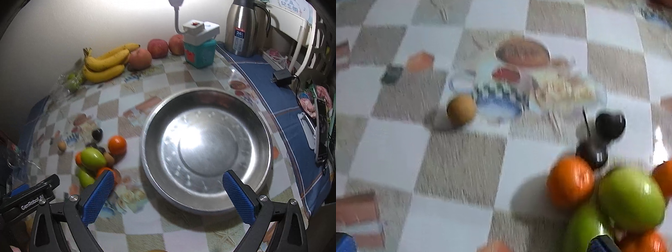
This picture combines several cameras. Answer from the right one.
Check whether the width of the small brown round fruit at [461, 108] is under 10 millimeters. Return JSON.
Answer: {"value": false}
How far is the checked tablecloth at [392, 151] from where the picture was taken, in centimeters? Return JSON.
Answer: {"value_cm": 24.2}
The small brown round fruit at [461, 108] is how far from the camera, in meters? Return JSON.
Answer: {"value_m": 0.225}
